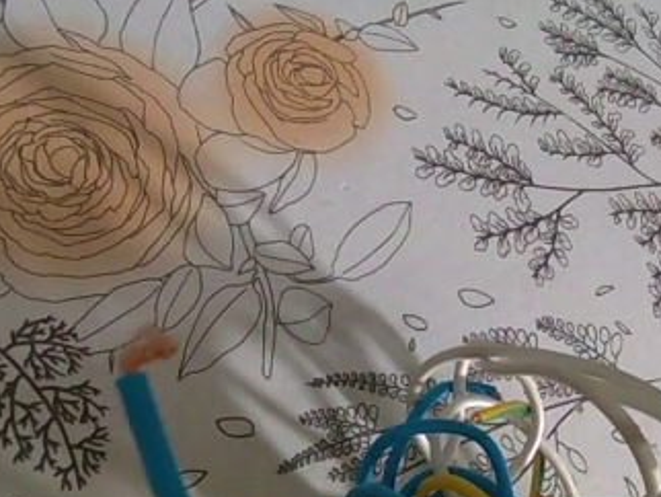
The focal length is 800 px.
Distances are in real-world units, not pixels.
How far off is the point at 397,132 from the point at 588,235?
0.141 ft

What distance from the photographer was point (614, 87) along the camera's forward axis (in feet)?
0.564

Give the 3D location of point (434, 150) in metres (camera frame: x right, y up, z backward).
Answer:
(0.019, 0.018, -0.147)

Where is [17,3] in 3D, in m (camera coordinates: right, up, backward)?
(-0.048, 0.038, -0.129)

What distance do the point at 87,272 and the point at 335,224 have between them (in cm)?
4.0

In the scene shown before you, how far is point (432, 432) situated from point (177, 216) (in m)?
0.050

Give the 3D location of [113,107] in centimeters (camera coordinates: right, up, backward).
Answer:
(-3.3, 2.2, -12.8)

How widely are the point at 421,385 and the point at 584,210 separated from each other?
0.177 feet

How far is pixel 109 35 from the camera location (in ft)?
0.435

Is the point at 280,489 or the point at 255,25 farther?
the point at 255,25

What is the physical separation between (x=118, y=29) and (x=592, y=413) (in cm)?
10.3

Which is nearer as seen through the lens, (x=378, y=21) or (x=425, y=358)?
(x=425, y=358)

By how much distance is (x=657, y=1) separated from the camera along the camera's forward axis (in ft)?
0.621

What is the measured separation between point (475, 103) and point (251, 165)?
49 millimetres

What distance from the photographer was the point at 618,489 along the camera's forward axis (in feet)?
0.439

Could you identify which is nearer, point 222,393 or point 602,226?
point 222,393

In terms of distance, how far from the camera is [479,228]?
0.144m

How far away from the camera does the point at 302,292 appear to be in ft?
0.418

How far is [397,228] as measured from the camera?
0.138m

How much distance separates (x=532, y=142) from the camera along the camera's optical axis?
157mm

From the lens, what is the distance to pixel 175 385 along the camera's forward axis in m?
0.115
